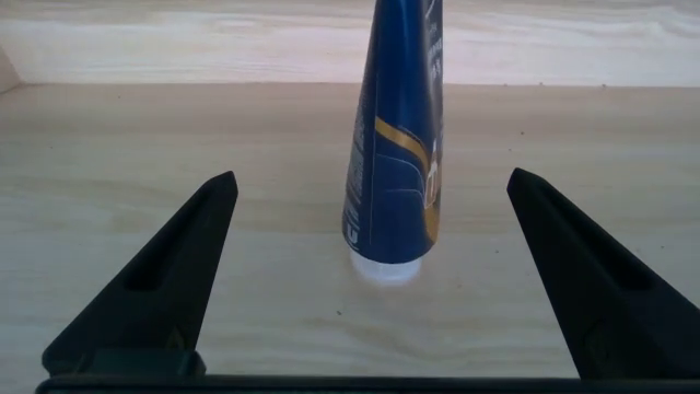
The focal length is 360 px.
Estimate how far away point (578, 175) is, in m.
0.34
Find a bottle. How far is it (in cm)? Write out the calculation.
Pixel: (395, 169)
Edges: (354, 139), (442, 143)
Apparent span = √((442 - 354)² + (143 - 139)²) = 88 px
Actual span ≈ 4.5 cm
Depth = focal length × actual span / apparent span = 360 × 4.5 / 88 = 18.4 cm
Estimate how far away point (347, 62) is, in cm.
50.1
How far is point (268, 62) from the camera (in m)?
0.50
